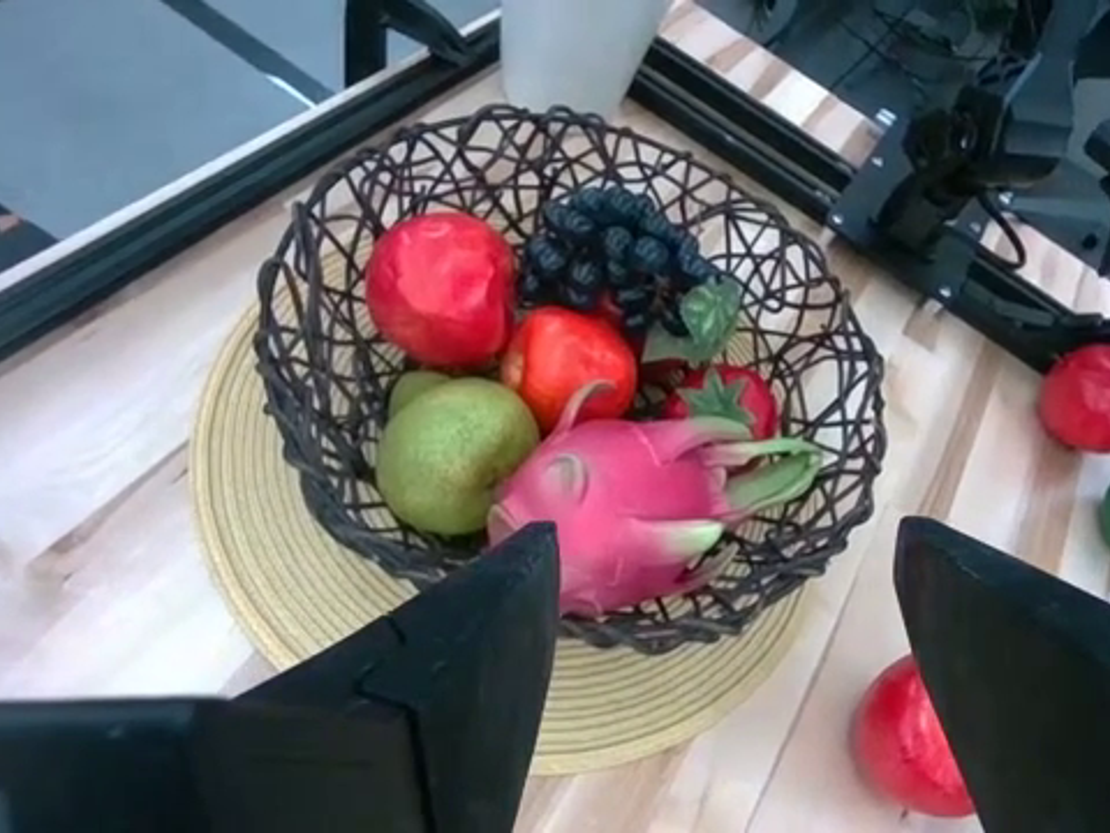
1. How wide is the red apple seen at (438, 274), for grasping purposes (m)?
0.073 m
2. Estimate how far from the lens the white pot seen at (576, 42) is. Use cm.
52.2 cm
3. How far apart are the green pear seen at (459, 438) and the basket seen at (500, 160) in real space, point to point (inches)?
7.5 in
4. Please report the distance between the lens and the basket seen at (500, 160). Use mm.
445 mm
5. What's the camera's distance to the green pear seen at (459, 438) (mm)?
346 mm
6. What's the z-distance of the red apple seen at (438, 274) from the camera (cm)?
37.1 cm
